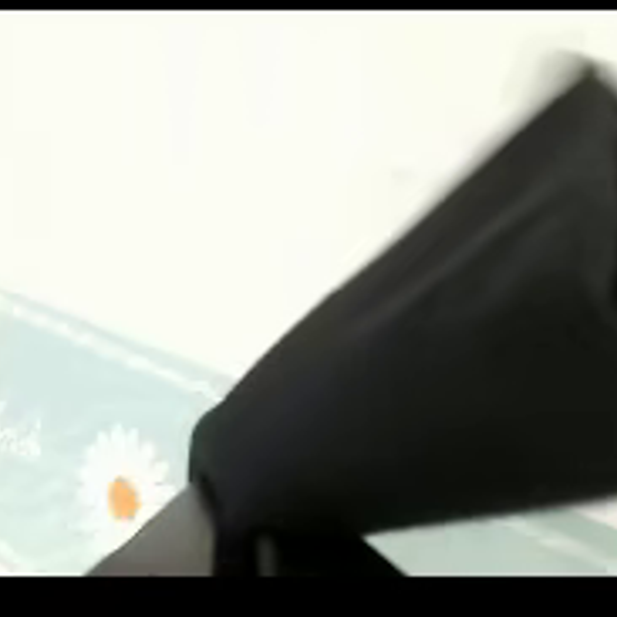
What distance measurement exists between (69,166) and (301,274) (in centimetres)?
27.5

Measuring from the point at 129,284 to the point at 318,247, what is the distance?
19.0cm

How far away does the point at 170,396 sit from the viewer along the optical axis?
1.953 ft

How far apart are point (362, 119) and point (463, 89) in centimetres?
6.7

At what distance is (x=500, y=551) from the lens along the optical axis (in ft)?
1.444

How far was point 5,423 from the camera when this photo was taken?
28.95 inches

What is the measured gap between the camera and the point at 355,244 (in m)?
0.495

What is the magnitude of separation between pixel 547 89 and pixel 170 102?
11.47 inches

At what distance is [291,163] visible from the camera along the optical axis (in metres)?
0.524

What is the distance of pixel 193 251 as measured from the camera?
1.902 ft

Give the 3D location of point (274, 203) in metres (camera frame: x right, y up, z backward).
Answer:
(-0.023, 0.072, -0.533)

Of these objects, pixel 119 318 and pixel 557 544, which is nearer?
pixel 557 544

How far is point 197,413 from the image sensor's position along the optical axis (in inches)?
22.69

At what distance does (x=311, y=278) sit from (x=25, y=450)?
0.373m

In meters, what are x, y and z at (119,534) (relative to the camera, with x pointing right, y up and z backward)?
(-0.159, -0.191, -0.636)

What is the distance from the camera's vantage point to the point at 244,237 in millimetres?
550

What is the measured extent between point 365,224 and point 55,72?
363 mm

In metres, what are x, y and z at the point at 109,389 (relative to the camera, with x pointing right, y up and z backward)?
(-0.168, -0.068, -0.640)

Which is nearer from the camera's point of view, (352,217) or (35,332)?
(352,217)

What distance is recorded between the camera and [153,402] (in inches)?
23.89

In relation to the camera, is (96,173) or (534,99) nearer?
(534,99)
